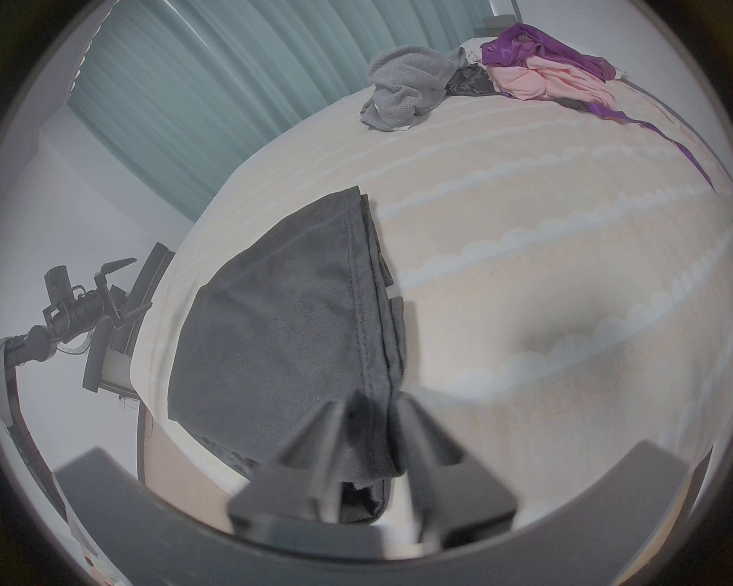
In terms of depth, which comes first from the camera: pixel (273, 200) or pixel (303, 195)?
Pixel (303, 195)
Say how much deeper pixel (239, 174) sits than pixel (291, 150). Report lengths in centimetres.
33.8 centimeters
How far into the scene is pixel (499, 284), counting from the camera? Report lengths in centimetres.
10.3 centimeters
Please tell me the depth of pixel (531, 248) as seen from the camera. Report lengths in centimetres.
10.1 centimeters
